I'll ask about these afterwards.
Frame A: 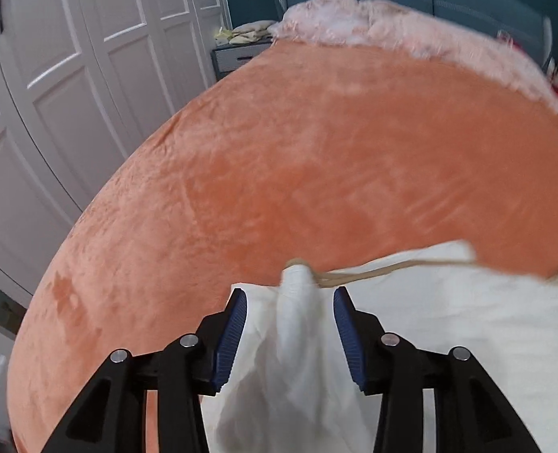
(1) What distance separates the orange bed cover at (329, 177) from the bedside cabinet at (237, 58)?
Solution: ~151.2 cm
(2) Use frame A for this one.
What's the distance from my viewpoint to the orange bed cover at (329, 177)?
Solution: ~28.5 cm
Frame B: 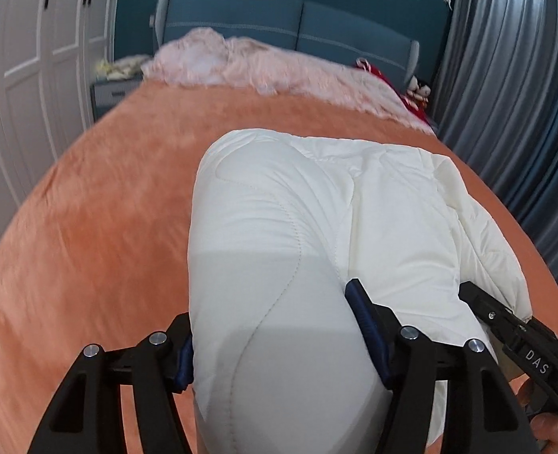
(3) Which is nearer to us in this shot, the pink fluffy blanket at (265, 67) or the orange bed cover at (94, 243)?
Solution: The orange bed cover
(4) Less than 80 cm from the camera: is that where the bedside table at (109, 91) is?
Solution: Nope
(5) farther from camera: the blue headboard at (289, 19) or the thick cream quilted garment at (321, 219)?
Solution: The blue headboard
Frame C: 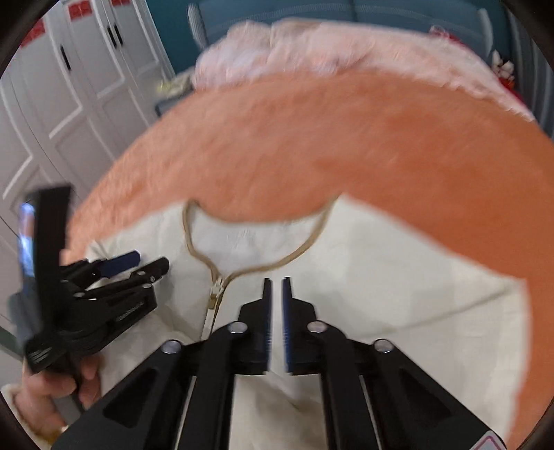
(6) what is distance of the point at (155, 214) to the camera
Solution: ~24.9 cm
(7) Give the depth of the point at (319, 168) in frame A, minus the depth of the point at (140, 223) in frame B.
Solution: -9.2 cm
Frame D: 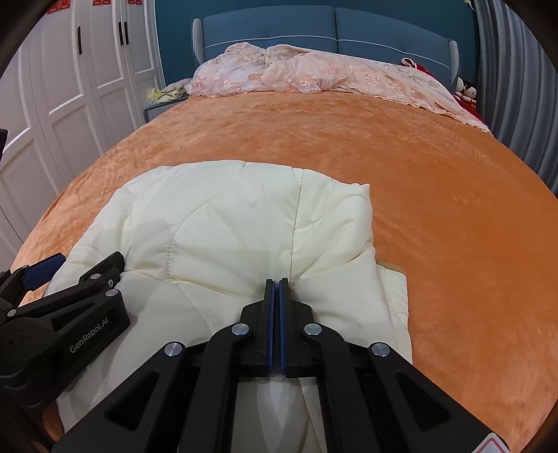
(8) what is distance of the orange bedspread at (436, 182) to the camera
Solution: ~27.7 cm
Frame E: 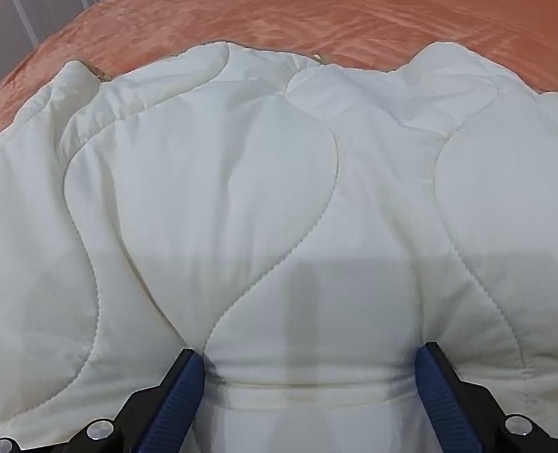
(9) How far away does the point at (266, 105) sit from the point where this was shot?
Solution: ~14.3 cm
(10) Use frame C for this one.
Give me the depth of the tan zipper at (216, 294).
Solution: ~17.3 cm
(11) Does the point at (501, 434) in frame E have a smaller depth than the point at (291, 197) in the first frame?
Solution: Yep
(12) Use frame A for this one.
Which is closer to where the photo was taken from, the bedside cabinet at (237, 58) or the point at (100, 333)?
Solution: The point at (100, 333)
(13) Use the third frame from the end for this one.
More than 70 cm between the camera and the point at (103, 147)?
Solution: Yep
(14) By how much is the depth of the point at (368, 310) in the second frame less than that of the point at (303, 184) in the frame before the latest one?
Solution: 4.6 cm
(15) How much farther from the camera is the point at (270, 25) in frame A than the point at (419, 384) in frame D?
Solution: 113.8 cm
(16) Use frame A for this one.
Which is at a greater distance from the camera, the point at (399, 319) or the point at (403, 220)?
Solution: The point at (403, 220)
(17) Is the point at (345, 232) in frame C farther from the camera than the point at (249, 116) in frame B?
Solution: Nope
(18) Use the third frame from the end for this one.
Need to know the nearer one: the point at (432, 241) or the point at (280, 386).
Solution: The point at (280, 386)
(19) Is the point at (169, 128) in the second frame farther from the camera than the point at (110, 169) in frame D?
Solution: Yep
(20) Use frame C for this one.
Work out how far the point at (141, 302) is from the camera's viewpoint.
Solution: ~12.7 cm
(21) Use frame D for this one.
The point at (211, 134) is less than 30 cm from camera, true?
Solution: Nope
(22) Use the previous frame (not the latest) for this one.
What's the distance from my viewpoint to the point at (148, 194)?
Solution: ~16.3 cm
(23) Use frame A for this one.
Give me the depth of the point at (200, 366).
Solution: ~6.7 cm
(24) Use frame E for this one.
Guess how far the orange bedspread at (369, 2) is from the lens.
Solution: ~36.7 cm
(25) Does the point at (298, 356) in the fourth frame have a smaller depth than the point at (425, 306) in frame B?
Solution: Yep
